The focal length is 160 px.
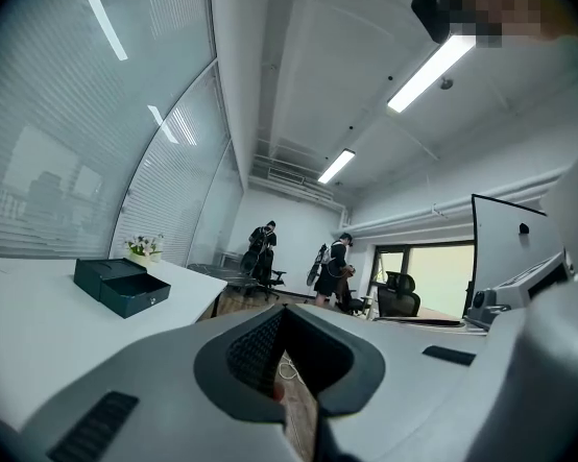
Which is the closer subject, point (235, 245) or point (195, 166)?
point (195, 166)

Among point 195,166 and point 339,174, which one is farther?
point 339,174

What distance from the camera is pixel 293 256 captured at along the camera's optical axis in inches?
169.39

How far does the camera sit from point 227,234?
3632 mm

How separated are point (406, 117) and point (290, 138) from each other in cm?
230.6

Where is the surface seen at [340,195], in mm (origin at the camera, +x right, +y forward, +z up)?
(1573, 4583, 1078)

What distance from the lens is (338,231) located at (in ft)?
14.242

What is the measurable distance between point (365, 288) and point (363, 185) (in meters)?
2.708

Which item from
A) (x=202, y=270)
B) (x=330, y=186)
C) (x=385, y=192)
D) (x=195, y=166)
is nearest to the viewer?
(x=195, y=166)

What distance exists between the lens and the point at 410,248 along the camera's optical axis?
2836 millimetres

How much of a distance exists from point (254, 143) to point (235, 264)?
9.806 ft

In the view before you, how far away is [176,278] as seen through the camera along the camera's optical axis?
786 millimetres

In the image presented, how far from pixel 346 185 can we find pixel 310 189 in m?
1.041

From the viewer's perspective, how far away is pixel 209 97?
1.054 m

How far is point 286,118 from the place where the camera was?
105.12 inches

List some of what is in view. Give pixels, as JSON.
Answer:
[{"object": "box", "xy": [121, 285]}]

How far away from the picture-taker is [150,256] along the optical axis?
28.97 inches

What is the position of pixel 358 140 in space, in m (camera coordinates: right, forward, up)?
(1.229, 2.409, 1.604)
